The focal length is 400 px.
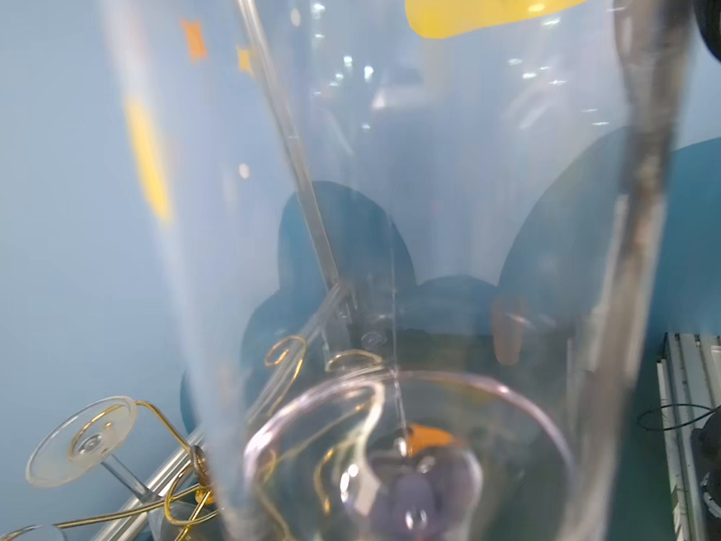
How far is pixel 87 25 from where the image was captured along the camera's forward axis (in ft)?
1.841

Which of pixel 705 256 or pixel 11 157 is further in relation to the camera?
pixel 705 256

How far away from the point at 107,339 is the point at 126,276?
0.082m

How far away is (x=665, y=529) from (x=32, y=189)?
82.3 cm

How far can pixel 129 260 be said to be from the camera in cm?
60.2

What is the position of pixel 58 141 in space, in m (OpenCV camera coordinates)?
(-0.346, -0.138, 0.536)

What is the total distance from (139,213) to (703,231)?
32.95 inches

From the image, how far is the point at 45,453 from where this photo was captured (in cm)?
28.6

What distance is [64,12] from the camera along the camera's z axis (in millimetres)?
541

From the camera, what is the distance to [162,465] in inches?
24.75

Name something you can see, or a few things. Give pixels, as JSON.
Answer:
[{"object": "wine glass", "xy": [411, 284]}]

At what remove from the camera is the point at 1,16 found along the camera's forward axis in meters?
0.496

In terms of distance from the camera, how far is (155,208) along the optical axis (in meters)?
0.610

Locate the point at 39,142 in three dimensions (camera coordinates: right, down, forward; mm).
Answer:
(-355, -132, 521)

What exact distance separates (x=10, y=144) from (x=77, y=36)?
0.149m

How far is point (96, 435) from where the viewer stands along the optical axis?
0.291 m

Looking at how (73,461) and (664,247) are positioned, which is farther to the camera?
(664,247)

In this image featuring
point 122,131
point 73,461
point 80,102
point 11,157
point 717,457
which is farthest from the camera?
point 122,131
